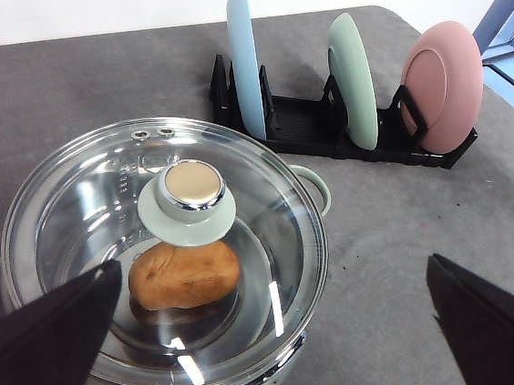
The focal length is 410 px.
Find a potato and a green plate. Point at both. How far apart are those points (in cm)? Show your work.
Potato: at (170, 277), depth ~ 34.2 cm
Green plate: at (346, 55), depth ~ 52.6 cm
Gap in the image plane ~ 29.1 cm
Depth gap = 52.6 - 34.2 = 18.4 cm
Straight-line distance = sqrt(gap in the image plane**2 + depth gap**2) = sqrt(29.1**2 + 18.4**2) = 34.4 cm
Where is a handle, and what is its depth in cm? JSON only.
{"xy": [300, 170], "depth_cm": 43.1}
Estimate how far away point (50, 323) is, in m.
0.089
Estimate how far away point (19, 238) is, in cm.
29.3
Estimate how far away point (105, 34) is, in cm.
70.1
